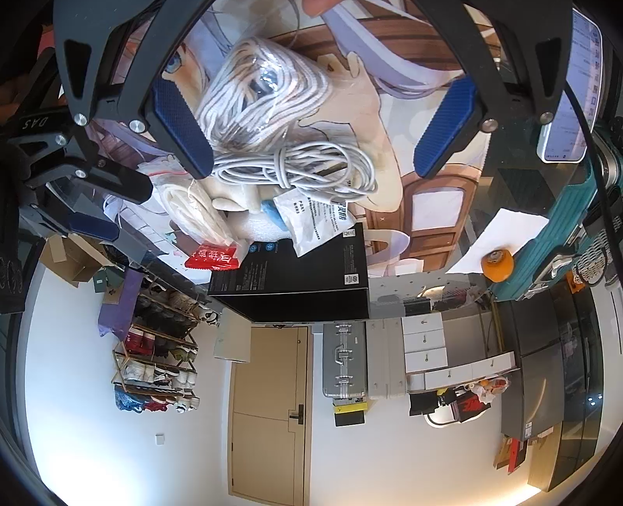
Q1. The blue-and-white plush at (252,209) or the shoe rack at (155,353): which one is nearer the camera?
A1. blue-and-white plush

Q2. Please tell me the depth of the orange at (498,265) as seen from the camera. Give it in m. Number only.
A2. 0.276

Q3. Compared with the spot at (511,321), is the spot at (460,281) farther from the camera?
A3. No

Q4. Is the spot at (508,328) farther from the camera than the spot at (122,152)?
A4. Yes

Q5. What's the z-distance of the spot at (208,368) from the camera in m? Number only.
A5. 2.053

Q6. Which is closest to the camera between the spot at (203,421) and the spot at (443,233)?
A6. spot at (443,233)

